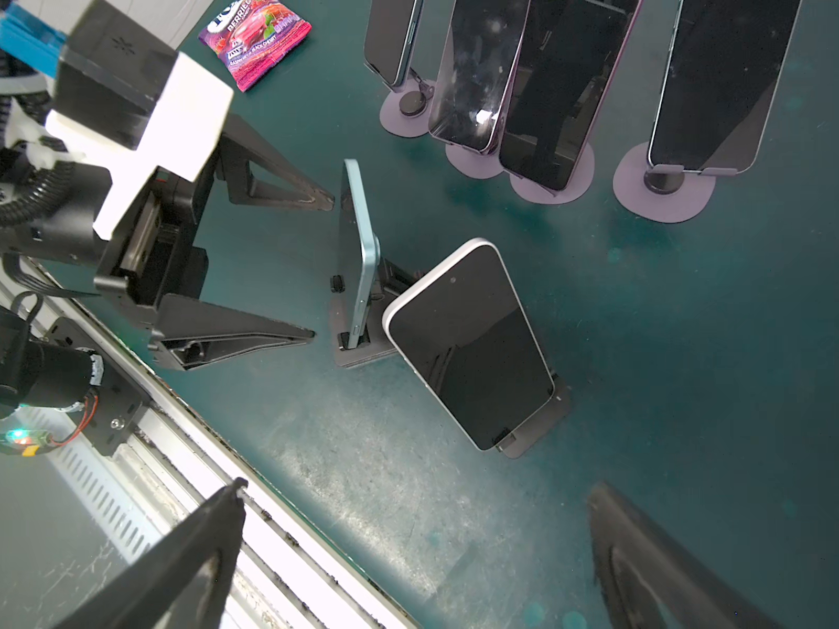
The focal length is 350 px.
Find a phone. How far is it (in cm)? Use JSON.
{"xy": [455, 322], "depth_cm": 19.5}
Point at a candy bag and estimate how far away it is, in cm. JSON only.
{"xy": [256, 29], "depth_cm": 51.5}
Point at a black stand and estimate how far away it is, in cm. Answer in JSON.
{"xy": [347, 361], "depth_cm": 35.7}
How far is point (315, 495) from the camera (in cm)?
32.7
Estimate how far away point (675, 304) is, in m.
0.306
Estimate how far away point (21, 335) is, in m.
0.334
